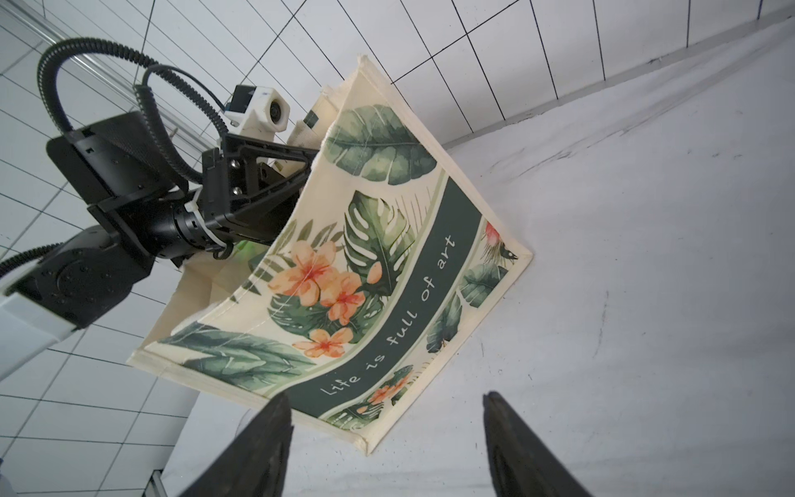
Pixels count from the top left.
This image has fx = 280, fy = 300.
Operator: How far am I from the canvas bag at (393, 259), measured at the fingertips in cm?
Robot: approximately 14.6 cm
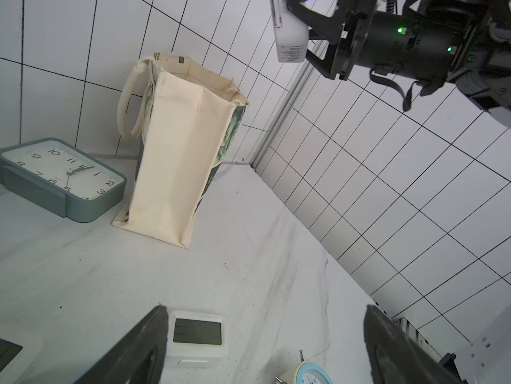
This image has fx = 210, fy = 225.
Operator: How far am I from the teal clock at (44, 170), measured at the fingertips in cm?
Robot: approximately 41.0 cm
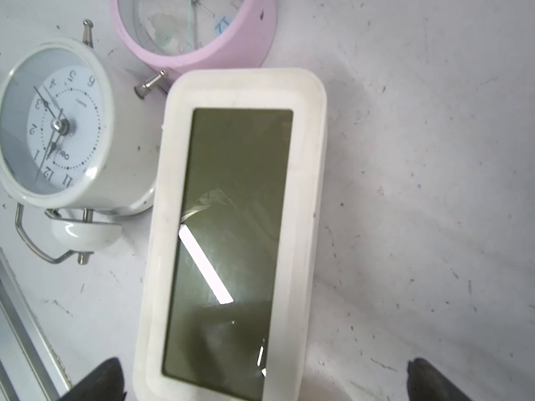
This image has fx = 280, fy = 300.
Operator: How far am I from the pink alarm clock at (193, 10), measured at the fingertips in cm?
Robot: approximately 16.6 cm
